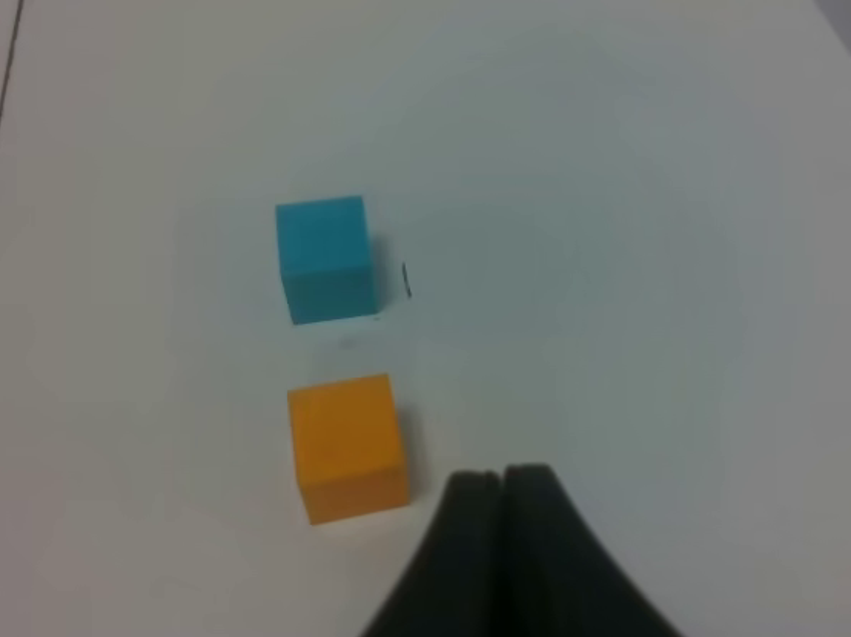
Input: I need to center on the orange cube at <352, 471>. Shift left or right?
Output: Left, judging by the image.
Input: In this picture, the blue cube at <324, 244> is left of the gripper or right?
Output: My answer: left.
